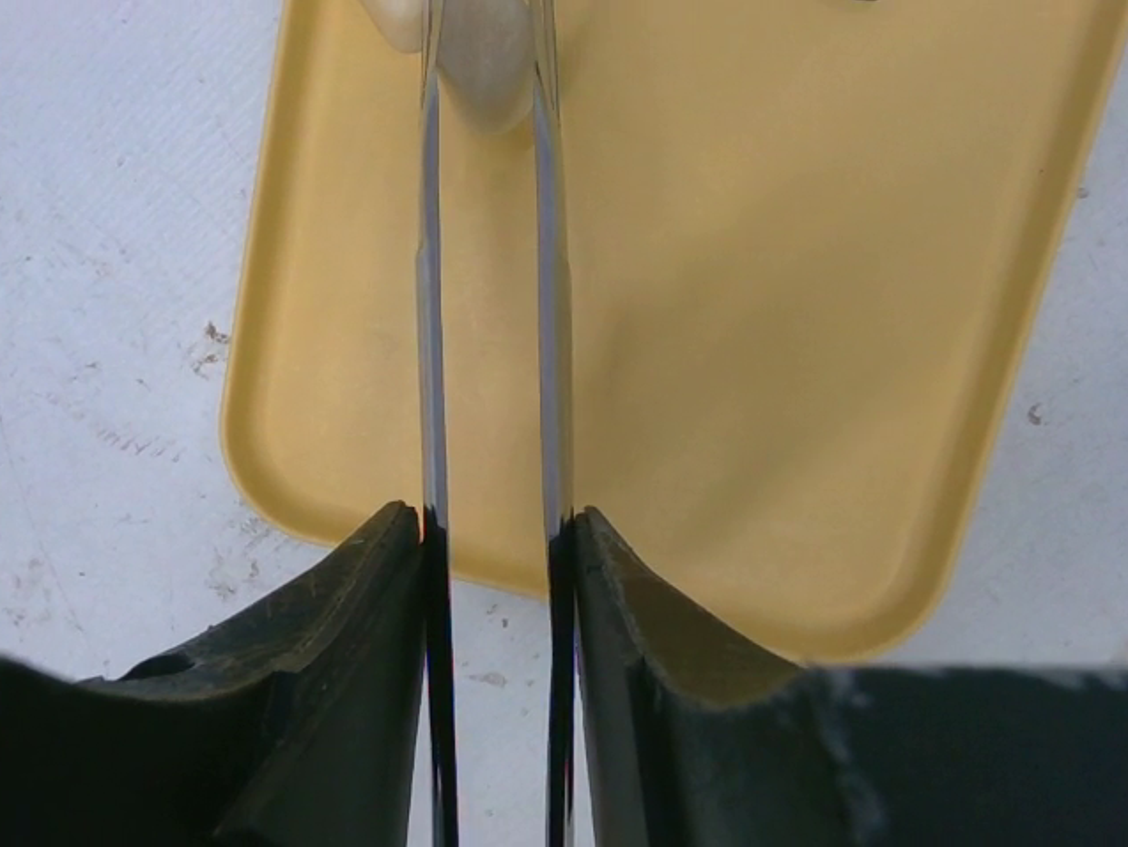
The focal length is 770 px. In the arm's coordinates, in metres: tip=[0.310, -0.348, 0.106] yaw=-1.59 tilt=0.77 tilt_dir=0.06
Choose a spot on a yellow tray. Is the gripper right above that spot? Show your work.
Yellow tray: at (826, 146)
Where the gripper would land: (532, 452)
Offset right in the image ≈ 0.083 m
Offset up in the image ≈ 0.089 m
Image right, in the arm's axes = (cos(yaw), sin(yaw)) = (cos(-1.59), sin(-1.59)) = (-0.019, -1.000)
Image up, in the arm's axes = (-sin(yaw), cos(yaw)) = (1.000, -0.019)
Move = offset right × image right + offset up × image up = 0.083 × (-0.019, -1.000) + 0.089 × (1.000, -0.019) = (0.087, -0.085) m
Goal = tip + move = (0.310, -0.348) + (0.087, -0.085) = (0.397, -0.433) m
Length of the move = √(0.087² + (-0.085)²) = 0.122 m
Lined up (within 0.02 m)? 0.122 ≥ 0.02, so no
